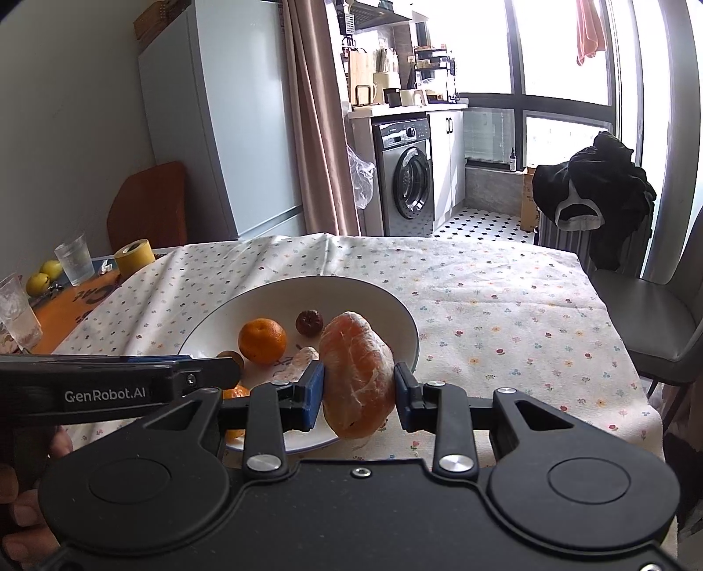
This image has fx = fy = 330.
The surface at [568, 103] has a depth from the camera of 183.8 cm.
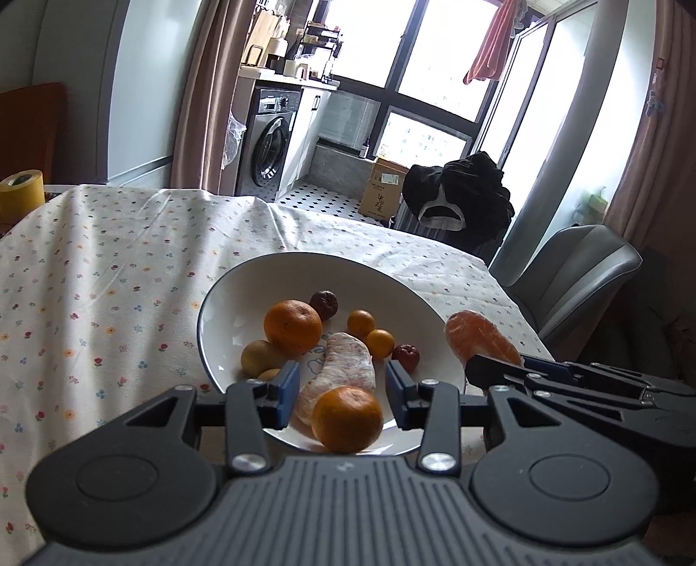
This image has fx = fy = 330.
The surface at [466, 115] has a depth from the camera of 230.9 cm.
